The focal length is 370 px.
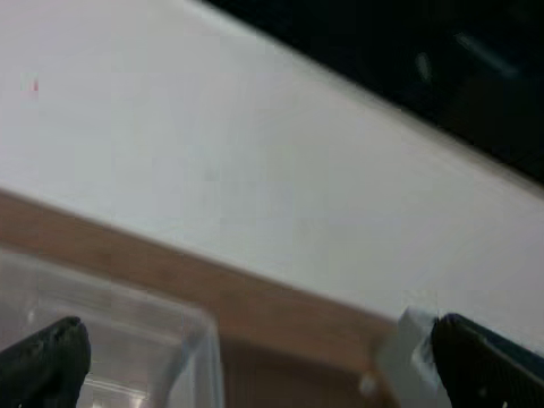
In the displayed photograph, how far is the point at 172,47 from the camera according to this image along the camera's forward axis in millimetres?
541

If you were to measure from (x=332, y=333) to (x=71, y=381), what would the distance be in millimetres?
580

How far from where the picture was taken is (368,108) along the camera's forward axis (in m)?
0.634

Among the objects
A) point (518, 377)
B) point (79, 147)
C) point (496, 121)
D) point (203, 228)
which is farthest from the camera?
point (496, 121)

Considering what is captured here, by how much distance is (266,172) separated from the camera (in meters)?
0.632

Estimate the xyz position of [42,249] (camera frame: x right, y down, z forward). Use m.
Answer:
(-0.299, 0.060, 0.465)

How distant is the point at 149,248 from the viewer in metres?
0.595

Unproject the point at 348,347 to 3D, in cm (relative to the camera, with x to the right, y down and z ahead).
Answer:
(12.4, 23.4, 60.2)

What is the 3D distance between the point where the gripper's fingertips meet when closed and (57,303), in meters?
0.268

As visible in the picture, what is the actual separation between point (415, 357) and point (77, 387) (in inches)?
20.91

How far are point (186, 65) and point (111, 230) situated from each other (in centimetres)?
28.9

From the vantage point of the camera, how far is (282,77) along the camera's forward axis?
58.8 cm

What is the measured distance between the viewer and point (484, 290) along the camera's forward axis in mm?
815

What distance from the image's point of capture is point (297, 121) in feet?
2.017

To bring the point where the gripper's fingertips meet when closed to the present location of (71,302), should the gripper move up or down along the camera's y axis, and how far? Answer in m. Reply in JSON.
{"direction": "down", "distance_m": 0.047}

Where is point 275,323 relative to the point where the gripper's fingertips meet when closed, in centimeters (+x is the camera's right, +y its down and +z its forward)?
(1.0, 15.0, 47.1)

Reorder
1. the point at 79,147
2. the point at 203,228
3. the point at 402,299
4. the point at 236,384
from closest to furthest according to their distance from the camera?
the point at 236,384 → the point at 79,147 → the point at 203,228 → the point at 402,299

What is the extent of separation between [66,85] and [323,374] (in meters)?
0.549

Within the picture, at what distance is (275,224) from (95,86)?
1.203ft

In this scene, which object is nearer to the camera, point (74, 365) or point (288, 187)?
point (74, 365)

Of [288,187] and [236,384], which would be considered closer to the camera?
[236,384]

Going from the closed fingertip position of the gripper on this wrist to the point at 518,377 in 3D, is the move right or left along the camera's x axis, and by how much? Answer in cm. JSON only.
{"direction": "right", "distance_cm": 4.9}

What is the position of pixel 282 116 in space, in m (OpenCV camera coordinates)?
(0.017, -0.144, 0.607)

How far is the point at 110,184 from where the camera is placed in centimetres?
58.5

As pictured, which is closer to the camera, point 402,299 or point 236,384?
point 236,384

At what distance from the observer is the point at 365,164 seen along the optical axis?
66.4 cm

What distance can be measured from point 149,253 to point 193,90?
0.267 meters
